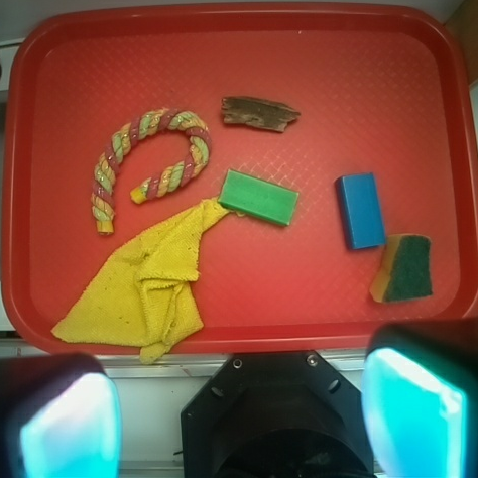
Question: What's the green block's width? A rough figure will do. Answer in a sentence.
Answer: It measures about 1 inch.

Question: Okay, and how long is the green block? A rough figure will do. Tell me briefly.
Answer: Looks like 2 inches.

Question: How far is the green block from where the picture was taken? A rough figure will do. Tell me briefly.
Answer: About 10 inches.

